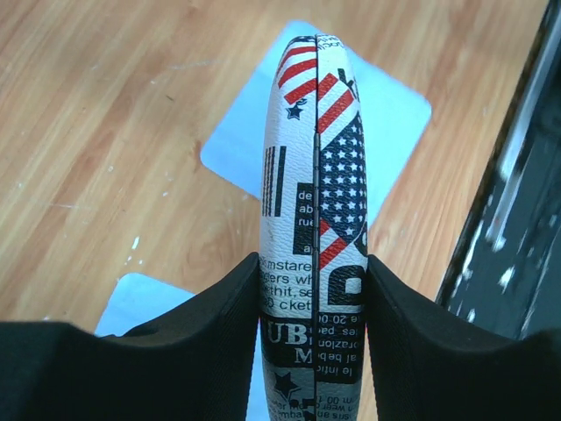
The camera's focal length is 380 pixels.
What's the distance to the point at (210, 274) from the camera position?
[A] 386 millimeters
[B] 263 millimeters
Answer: B
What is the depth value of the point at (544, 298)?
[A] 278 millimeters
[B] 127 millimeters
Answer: A
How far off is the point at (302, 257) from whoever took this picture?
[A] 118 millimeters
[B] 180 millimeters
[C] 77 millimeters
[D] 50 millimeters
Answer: A
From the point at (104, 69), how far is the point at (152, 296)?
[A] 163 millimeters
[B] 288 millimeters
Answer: A
